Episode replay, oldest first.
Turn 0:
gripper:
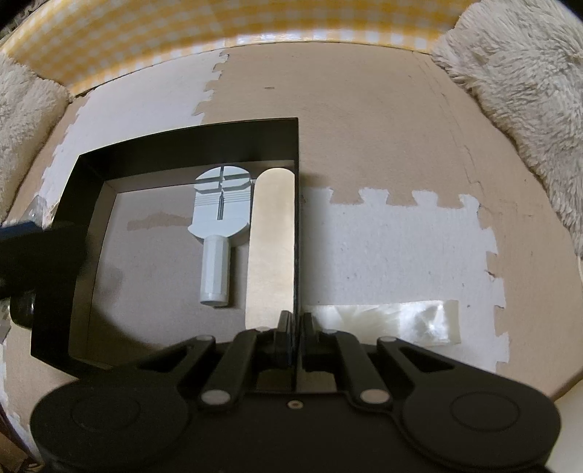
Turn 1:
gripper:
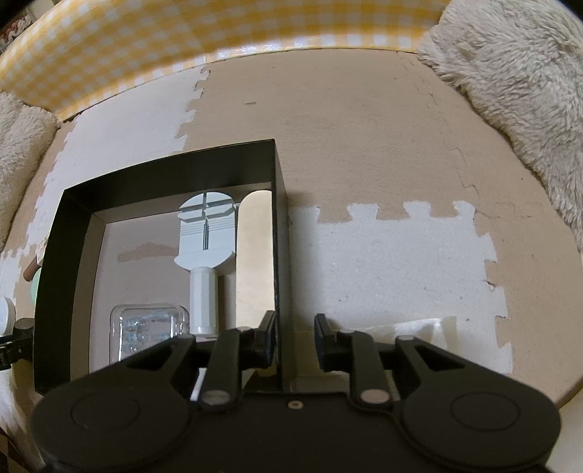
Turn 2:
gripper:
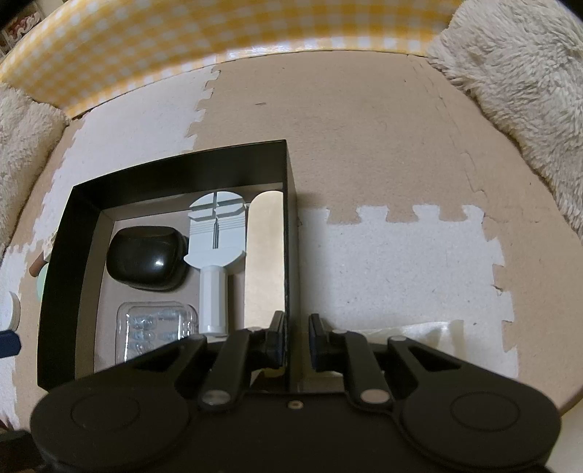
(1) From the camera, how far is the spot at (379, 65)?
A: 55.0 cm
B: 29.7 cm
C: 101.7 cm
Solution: B
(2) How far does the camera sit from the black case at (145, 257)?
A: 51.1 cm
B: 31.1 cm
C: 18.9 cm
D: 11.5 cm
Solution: C
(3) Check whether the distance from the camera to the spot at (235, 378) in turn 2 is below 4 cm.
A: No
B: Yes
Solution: A
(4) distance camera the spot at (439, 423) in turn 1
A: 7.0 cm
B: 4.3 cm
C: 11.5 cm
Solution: B
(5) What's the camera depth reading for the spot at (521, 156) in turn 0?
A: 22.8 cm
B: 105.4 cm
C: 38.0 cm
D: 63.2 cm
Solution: A
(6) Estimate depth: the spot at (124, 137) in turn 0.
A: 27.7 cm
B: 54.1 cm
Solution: A
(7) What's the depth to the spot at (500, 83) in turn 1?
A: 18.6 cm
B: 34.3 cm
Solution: A
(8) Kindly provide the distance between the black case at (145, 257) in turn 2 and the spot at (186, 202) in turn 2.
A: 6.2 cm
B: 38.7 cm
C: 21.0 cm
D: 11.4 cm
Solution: A
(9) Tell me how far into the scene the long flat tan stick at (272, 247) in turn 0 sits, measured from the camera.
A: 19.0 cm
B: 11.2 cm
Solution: A
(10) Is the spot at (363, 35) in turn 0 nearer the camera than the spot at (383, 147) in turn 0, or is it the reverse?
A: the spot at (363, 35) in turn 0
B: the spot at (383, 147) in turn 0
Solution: B
